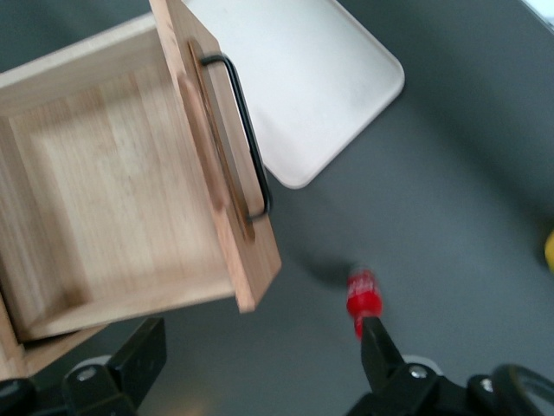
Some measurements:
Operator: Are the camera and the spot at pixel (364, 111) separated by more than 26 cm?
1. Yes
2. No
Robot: 1
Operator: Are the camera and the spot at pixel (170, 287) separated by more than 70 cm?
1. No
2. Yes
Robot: 1
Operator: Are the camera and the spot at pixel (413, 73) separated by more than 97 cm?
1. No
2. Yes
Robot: 1
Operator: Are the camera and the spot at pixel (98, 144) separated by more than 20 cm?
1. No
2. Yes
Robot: 2
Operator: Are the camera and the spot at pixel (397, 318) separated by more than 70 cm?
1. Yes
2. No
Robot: 2
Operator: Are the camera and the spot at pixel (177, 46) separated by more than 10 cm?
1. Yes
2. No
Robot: 1
